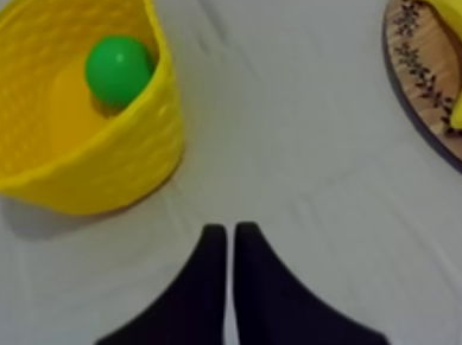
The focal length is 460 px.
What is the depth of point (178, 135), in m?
0.395
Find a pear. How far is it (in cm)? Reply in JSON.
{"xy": [118, 70], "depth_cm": 40.4}
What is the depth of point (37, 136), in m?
0.445
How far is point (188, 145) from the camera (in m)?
0.435
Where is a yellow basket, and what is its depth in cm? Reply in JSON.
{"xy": [80, 155], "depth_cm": 31.3}
